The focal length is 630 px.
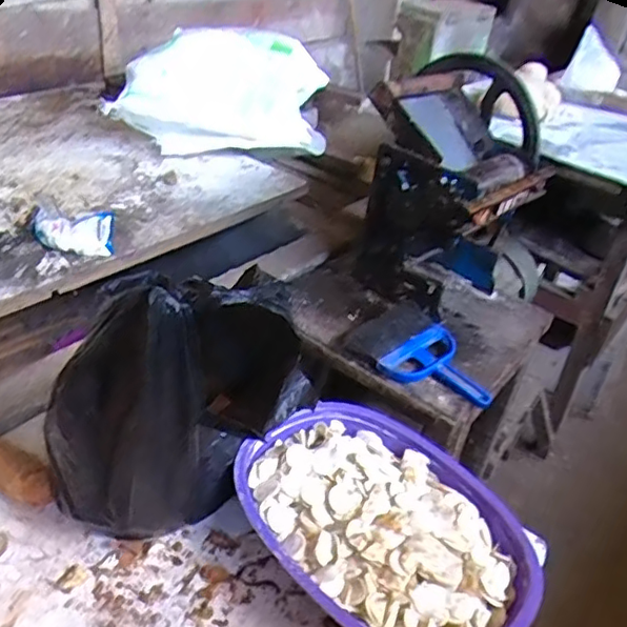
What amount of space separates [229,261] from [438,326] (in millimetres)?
440

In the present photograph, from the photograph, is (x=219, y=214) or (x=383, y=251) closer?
(x=383, y=251)

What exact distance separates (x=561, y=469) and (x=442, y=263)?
0.836 meters

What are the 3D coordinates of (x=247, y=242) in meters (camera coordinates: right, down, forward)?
(-0.128, -0.138, 1.224)

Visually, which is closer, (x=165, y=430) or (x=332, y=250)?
(x=165, y=430)

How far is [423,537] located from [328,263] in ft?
2.181

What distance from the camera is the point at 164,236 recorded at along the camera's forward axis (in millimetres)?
1072

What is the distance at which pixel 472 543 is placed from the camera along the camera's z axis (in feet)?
1.913

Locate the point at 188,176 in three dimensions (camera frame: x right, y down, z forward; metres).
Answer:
(-0.254, -0.280, 1.284)

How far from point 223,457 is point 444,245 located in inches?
16.59

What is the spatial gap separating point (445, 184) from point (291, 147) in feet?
2.044

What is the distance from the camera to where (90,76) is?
5.811 ft

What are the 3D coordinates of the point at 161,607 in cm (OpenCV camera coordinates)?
(-13.8, 26.7, 57.6)

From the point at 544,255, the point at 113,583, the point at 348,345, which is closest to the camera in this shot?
the point at 113,583

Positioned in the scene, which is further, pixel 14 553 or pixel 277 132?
pixel 277 132

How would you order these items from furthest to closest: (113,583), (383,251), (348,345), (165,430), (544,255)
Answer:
(544,255) → (383,251) → (348,345) → (113,583) → (165,430)

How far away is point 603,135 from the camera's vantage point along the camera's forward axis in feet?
3.309

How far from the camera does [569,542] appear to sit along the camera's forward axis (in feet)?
4.936

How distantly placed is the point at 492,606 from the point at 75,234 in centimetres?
77.3

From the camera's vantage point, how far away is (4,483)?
632 mm

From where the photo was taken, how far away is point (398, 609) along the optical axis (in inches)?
20.73

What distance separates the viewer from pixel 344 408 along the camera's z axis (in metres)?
0.715

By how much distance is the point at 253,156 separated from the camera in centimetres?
141.7
